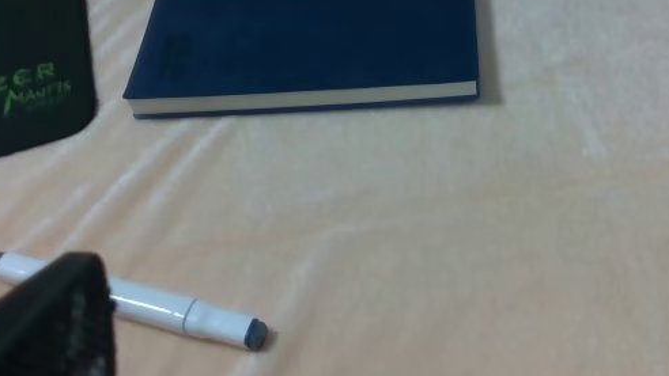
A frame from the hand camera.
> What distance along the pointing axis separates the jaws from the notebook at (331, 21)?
Looks like 0.402 meters.
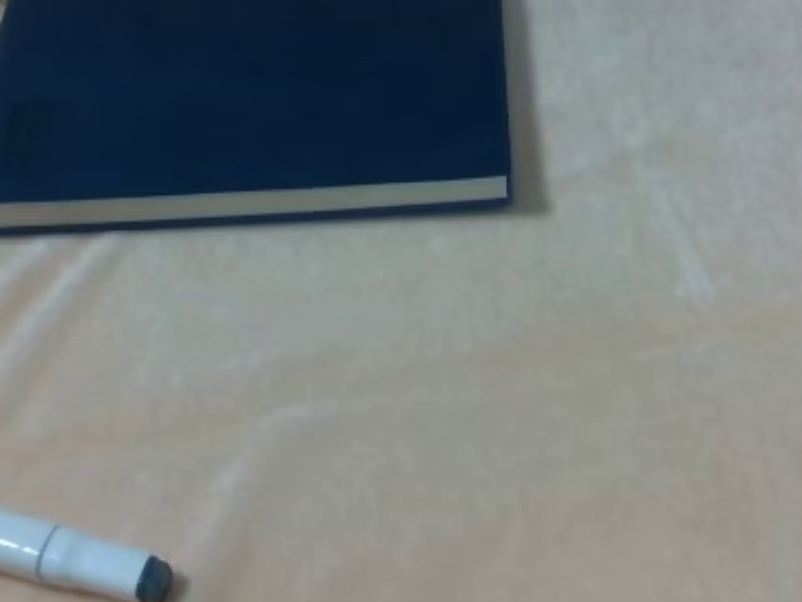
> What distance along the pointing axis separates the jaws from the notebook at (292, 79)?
Looks like 0.401 meters.
